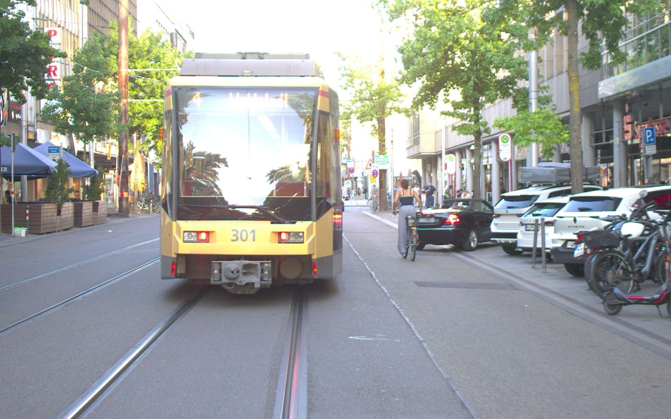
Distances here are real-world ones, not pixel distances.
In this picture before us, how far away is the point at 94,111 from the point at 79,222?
11.2 m

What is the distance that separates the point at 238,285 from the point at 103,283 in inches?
224

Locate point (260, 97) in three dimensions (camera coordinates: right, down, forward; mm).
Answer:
(-976, -1446, 16063)

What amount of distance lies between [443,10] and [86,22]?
133ft

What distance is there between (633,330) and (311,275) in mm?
4253

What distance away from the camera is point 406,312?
50.6ft

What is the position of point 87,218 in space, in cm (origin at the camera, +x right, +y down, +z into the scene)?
(-972, 35, 4837)

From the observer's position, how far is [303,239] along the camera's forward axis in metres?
15.5

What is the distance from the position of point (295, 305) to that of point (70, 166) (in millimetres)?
28762

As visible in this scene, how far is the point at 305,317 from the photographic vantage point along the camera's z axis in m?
14.7

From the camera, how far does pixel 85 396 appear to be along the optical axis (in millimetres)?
9250

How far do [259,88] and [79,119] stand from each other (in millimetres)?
40475

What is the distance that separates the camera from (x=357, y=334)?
13.0m

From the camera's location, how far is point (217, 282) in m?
16.4

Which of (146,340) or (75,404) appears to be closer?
(75,404)

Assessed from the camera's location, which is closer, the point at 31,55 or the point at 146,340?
the point at 146,340

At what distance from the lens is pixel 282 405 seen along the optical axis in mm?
8883

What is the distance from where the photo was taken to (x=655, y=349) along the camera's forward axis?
12623 mm

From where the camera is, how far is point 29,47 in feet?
123

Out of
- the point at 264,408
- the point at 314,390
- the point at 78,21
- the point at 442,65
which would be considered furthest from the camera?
the point at 78,21

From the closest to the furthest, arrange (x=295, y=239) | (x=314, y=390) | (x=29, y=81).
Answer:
(x=314, y=390)
(x=295, y=239)
(x=29, y=81)

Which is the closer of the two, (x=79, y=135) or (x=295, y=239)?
(x=295, y=239)

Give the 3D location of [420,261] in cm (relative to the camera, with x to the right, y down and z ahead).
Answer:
(184, 113, 2681)
